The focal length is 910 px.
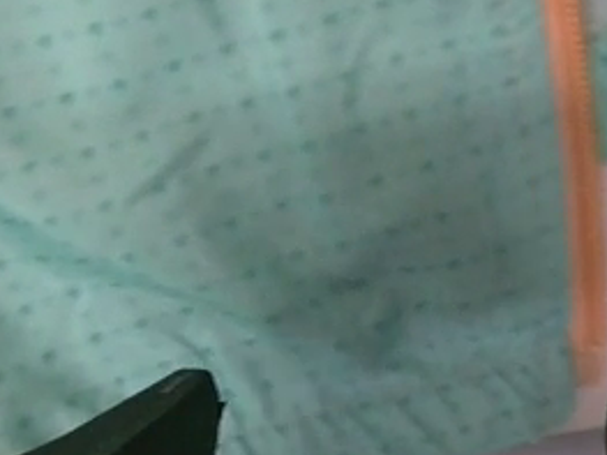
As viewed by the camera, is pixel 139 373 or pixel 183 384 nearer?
pixel 183 384

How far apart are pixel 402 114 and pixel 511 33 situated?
0.024 m

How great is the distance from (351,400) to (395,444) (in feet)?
0.045

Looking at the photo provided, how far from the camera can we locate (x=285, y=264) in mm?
178

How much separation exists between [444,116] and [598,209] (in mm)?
35

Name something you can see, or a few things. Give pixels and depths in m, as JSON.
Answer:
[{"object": "teal fabric", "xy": [169, 79], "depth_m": 0.168}, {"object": "orange zipper tape", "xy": [557, 35], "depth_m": 0.160}, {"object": "hem", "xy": [587, 195], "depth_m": 0.168}]

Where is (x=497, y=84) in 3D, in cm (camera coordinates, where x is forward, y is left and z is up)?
(16.4, -3.5, 2.6)

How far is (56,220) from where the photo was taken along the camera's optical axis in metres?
0.178

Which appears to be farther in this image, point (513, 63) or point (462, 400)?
point (462, 400)

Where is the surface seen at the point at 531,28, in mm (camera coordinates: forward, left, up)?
(160, -41, 35)

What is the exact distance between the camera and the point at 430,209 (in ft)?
0.558

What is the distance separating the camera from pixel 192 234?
17.7 centimetres

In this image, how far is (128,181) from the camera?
175mm

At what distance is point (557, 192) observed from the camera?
0.168 meters

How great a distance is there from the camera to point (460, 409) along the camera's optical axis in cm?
18.4

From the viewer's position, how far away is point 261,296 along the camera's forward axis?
18.0 cm
